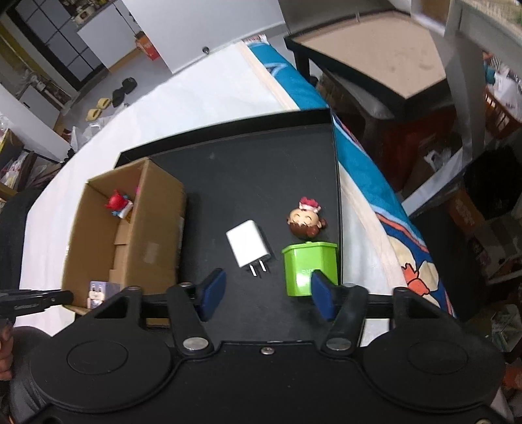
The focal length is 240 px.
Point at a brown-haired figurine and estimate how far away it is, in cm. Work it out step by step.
Location: (305, 218)
Opposite edges: (292, 232), (320, 206)
Apparent span = √((320 - 292)² + (232 - 206)²) = 38 px
Real span ≈ 4.4 cm
Depth = focal length × real span / apparent span = 240 × 4.4 / 38 = 27.8 cm
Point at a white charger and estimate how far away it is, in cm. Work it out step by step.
Location: (248, 243)
Opposite edges: (234, 256), (264, 243)
Apparent span = √((264 - 234)² + (256 - 243)²) = 33 px
Real span ≈ 3.8 cm
Depth = focal length × real span / apparent span = 240 × 3.8 / 33 = 27.6 cm
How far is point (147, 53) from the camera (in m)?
1.602
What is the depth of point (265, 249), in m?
0.270
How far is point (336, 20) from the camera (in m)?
0.461
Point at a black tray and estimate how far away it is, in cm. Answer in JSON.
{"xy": [248, 162], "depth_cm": 34.2}
